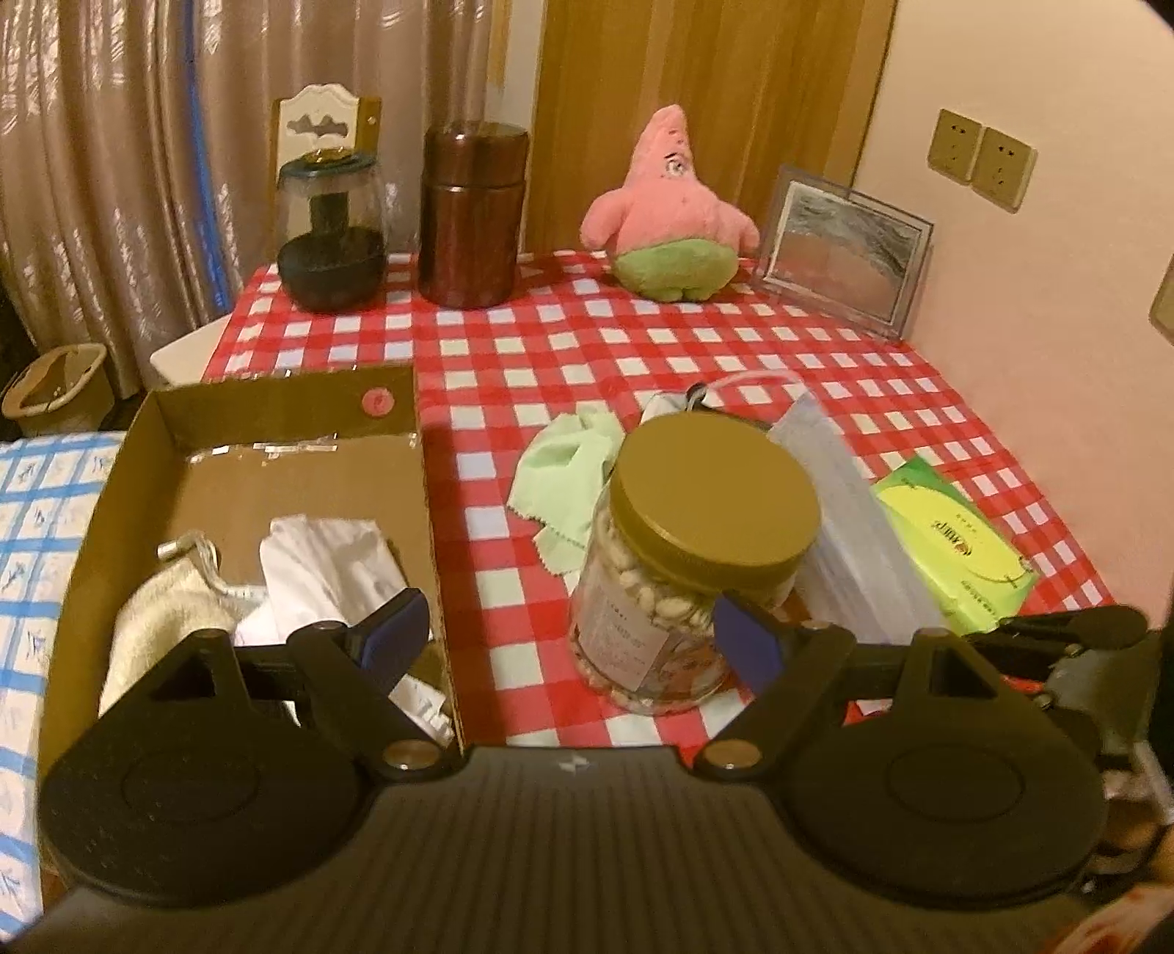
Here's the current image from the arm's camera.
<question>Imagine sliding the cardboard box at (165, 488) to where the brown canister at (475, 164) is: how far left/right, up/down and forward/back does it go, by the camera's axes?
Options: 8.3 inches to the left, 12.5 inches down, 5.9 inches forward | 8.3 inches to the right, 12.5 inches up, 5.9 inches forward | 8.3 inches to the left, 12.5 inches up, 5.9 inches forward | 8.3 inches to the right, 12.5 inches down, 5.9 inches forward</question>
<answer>8.3 inches to the right, 12.5 inches up, 5.9 inches forward</answer>
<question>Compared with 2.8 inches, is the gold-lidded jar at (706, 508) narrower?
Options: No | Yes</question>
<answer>No</answer>
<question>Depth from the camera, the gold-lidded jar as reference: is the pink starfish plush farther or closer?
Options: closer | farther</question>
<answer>farther</answer>
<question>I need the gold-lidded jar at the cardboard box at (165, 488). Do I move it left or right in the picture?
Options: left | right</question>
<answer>left</answer>
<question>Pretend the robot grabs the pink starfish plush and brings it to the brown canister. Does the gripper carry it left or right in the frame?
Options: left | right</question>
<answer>left</answer>
